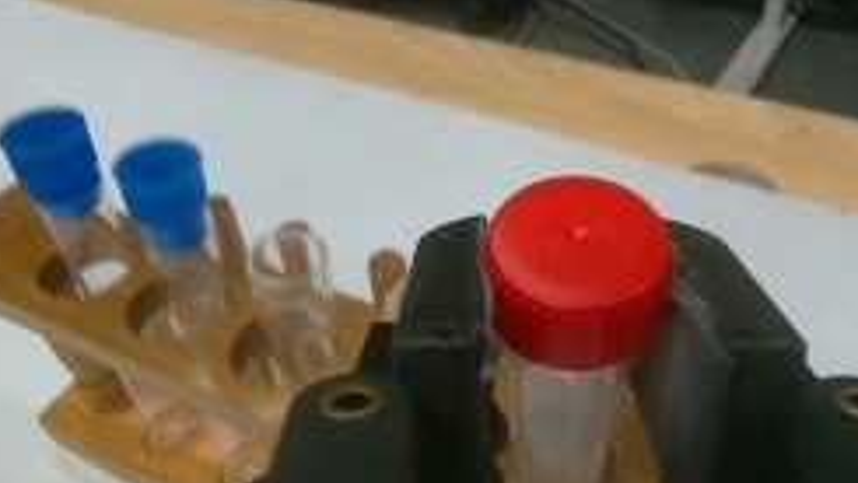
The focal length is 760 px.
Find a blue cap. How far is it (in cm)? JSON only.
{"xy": [159, 169], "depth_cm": 14.5}
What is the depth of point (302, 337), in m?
0.149
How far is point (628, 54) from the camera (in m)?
1.632
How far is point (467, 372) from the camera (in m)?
0.071
